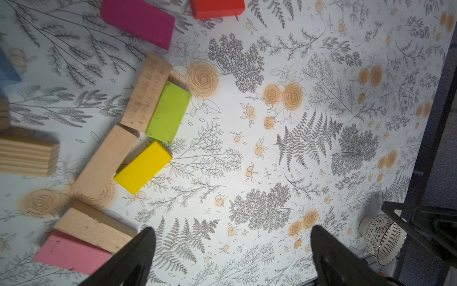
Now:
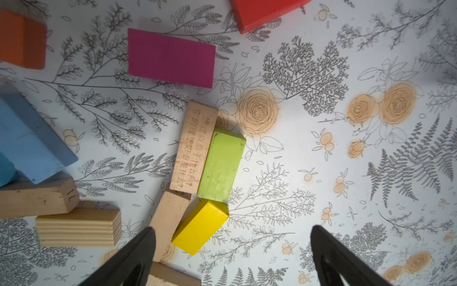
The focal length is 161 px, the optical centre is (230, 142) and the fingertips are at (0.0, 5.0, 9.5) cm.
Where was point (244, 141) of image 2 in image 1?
[190, 95]
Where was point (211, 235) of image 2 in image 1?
[154, 174]
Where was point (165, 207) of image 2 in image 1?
[113, 139]
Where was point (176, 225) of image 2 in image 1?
[121, 162]
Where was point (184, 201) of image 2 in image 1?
[132, 137]
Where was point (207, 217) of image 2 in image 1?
[153, 155]
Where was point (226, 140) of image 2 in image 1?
[176, 91]
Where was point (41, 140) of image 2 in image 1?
out of view
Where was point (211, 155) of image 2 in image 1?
[162, 100]
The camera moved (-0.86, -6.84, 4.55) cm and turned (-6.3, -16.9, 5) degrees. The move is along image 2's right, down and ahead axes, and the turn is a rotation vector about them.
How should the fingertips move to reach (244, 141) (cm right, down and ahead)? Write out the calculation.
In image 1: (190, 95)
Lens distortion: small
Corrected for the turn = (190, 95) rotated by (6.3, 16.9, -5) degrees = (233, 79)
Disparity in y = 79 - 141 = -62 px
Pixels from centre = 79 - 142 = -63 px
Depth = (focal length * move down - pixels from centre * move ahead) / disparity = (161 * (-6.84) - (-63) * 4.55) / (-62) = (-1101.24 - (-286.65)) / (-62) = -814.59 / (-62) = 13.1 cm
Right of the camera = (x - centre x) * depth / focal length = (244 - 230) * 13.1 / 161 = 1.1 cm
Down from the camera = (y - centre y) * depth / focal length = (141 - 142) * 13.1 / 161 = -0.1 cm
From the fingertips = (right, down, depth) - fingertips = (1.1, -0.1, 13.1) - (0.0, 5.0, 9.5) = (1.1, -5.1, 3.6) cm
Between the fingers? no
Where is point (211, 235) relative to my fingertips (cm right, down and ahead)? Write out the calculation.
In image 1: (154, 174)
Lens distortion: small
Corrected for the turn = (154, 174) rotated by (6.3, 16.9, -5) degrees = (209, 158)
Disparity in y = 158 - 235 = -77 px
Pixels from centre = 158 - 142 = 16 px
Depth = (focal length * move down - pixels from centre * move ahead) / disparity = (161 * (-6.84) - 16 * 4.55) / (-77) = (-1101.24 - 72.8) / (-77) = -1174.04 / (-77) = 15.2 cm
Right of the camera ≈ -1.9 cm
Down from the camera ≈ 8.2 cm
From the fingertips = (right, down, depth) - fingertips = (-1.9, 8.2, 15.2) - (0.0, 5.0, 9.5) = (-1.9, 3.2, 5.7) cm
Between the fingers? no
